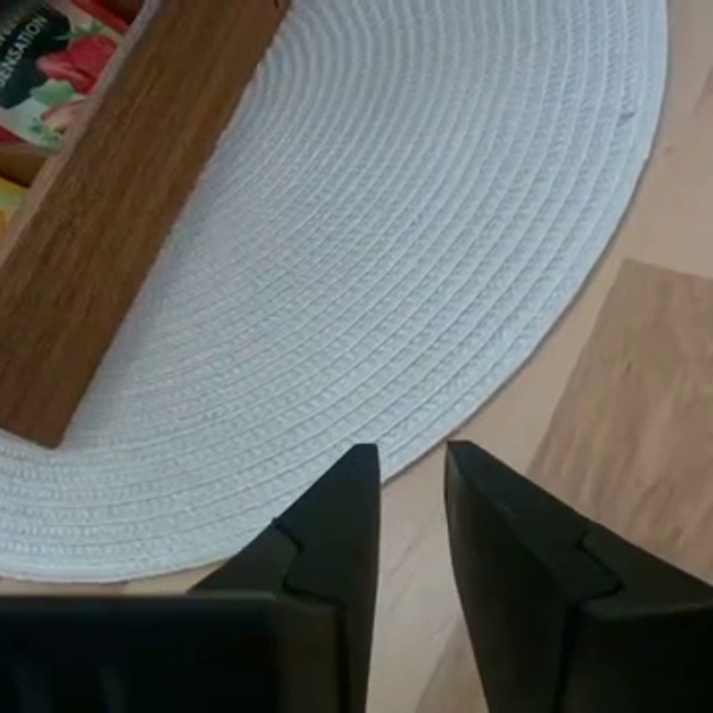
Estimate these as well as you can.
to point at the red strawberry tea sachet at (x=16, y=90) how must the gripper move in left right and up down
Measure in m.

The sideways and vertical offset from the gripper's axis to the red strawberry tea sachet at (x=16, y=90) is 0.128 m left and 0.069 m up.

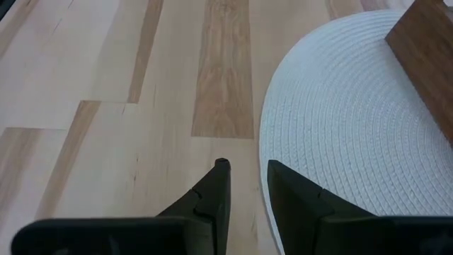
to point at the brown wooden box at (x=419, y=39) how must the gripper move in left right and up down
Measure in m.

The sideways and vertical offset from the gripper's axis to the brown wooden box at (x=419, y=39) is 0.153 m right and 0.058 m up.

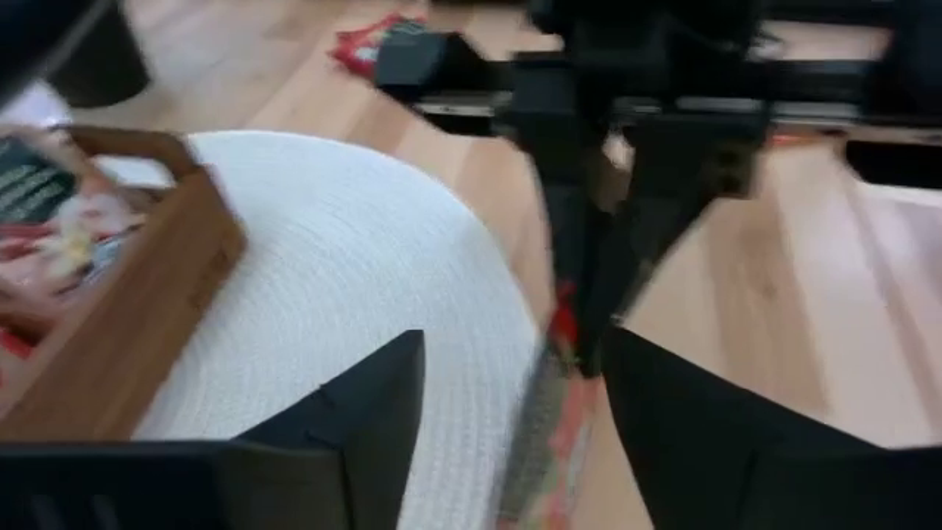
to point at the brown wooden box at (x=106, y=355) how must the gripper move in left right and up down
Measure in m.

The sideways and vertical offset from the gripper's axis to the brown wooden box at (x=106, y=355) is 0.143 m left and 0.032 m down.

